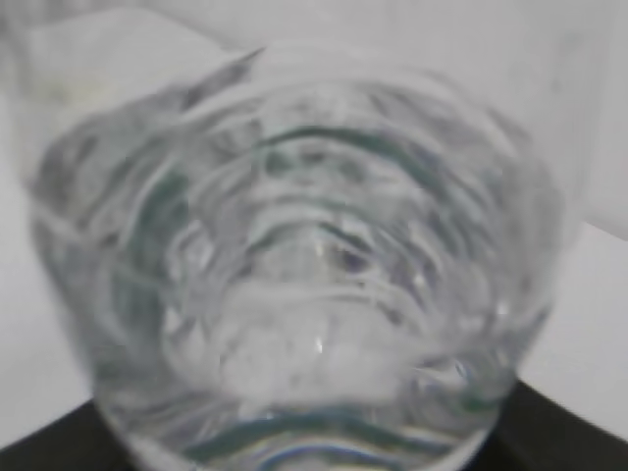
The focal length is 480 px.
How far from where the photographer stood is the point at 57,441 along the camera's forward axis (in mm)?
64

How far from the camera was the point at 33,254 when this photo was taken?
379mm

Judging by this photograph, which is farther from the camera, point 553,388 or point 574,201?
point 574,201

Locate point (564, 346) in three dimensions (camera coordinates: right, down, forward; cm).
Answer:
(17.8, 9.3, 34.8)

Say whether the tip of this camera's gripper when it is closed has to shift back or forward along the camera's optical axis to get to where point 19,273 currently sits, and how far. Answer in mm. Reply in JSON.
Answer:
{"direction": "forward", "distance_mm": 242}

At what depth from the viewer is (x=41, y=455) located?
61 mm

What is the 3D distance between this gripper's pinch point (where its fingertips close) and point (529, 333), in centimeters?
28.8

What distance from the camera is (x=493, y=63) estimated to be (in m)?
0.449

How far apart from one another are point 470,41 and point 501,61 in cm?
3.5

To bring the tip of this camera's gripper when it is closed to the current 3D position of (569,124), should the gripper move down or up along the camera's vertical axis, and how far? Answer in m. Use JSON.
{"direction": "up", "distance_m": 0.108}

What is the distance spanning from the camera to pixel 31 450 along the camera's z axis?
6.2 cm

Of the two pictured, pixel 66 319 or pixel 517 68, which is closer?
pixel 66 319

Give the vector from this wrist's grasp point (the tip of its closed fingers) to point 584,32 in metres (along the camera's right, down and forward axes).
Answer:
(0.216, -0.174, 0.268)

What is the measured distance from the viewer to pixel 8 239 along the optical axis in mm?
389

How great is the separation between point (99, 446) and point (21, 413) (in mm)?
278

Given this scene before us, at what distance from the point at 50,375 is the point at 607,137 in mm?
462

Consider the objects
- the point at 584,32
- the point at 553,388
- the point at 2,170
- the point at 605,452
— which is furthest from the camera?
the point at 2,170

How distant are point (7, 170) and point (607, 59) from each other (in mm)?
534

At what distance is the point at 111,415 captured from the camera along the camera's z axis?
7.2 cm

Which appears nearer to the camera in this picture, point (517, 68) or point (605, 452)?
point (605, 452)

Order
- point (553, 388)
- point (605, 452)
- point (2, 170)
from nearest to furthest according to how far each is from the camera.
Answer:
1. point (605, 452)
2. point (553, 388)
3. point (2, 170)

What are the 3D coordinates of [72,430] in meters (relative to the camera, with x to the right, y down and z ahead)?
(-0.034, 0.030, 0.067)

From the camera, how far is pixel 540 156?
464mm

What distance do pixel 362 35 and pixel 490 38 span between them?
0.141 meters

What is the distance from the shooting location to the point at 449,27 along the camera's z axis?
1.510ft

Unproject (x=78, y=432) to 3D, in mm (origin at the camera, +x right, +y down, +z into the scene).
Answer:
(-33, 30, 67)
